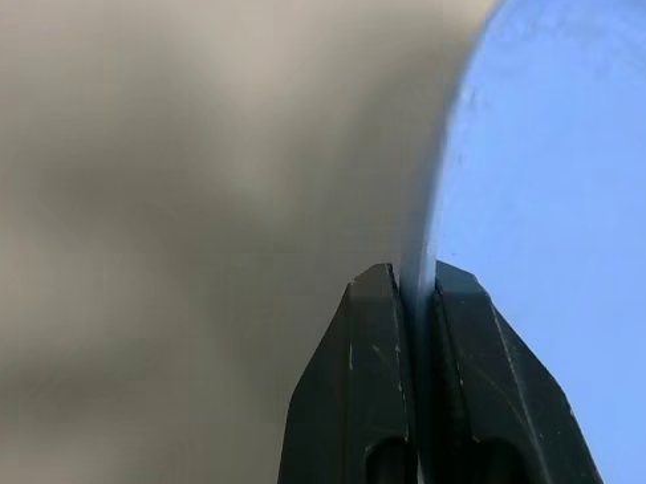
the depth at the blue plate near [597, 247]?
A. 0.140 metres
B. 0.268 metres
A.
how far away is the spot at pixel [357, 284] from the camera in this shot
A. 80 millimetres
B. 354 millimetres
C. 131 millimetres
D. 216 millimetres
A.
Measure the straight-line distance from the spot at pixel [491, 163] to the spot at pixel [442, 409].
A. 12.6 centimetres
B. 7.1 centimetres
B.
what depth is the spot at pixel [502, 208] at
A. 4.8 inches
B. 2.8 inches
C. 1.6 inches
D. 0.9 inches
A.
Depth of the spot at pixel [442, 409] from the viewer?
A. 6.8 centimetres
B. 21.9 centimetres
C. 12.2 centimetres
A.
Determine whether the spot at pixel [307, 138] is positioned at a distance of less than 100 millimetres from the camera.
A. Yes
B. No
B.
